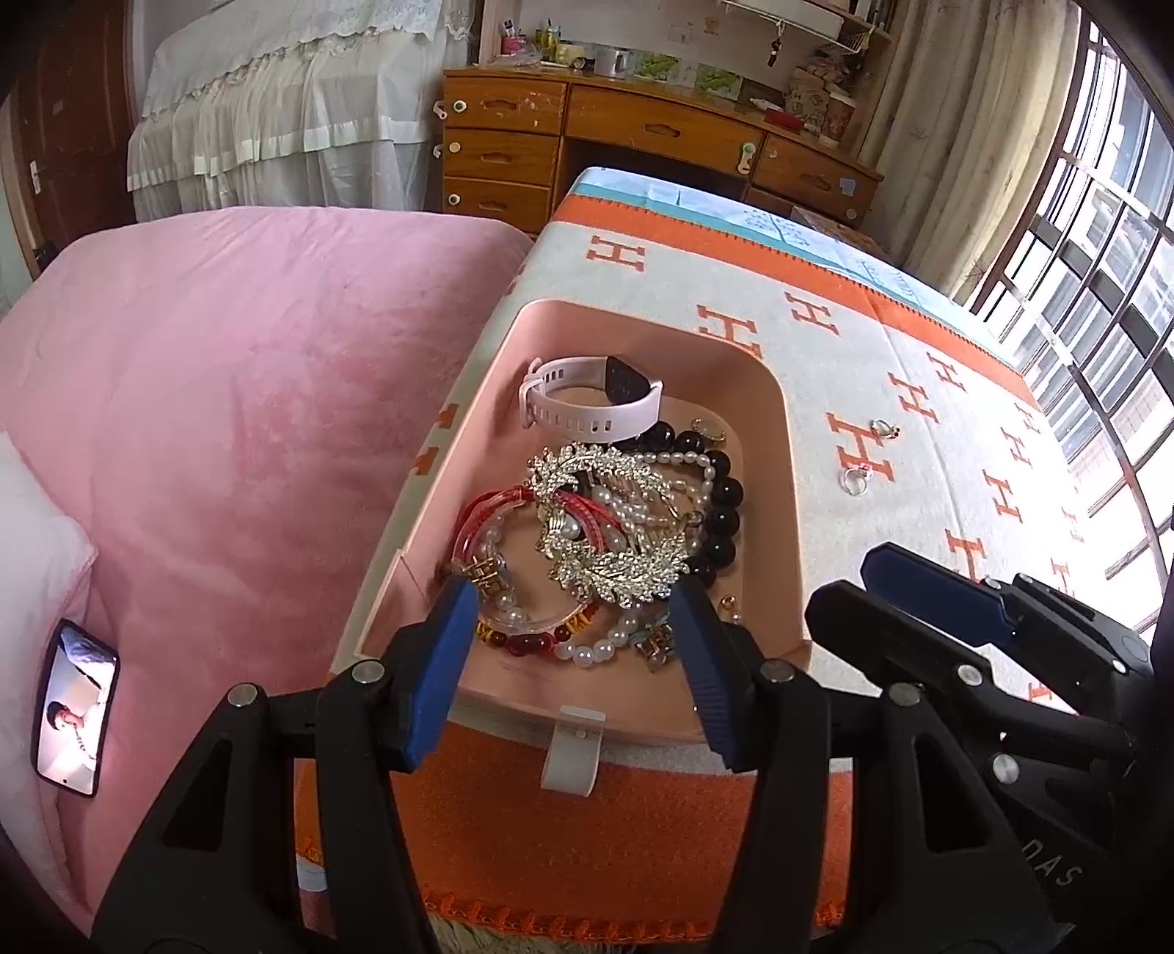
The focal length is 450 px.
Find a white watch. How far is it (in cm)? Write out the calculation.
Location: (560, 419)
Endpoints: (519, 399), (660, 399)
Span in the image = 660 - 519 = 141 px
Actual span ≈ 6.0 cm
Distance = focal length × actual span / span in the image = 450 × 6.0 / 141 = 19.1 cm
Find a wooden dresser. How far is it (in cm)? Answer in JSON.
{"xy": [515, 127], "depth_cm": 94.9}
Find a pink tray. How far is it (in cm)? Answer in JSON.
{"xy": [711, 379], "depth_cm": 22.6}
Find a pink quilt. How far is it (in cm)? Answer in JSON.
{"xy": [226, 389], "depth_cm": 36.8}
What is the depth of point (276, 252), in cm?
52.4
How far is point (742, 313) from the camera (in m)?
0.31
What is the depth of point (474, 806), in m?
0.12
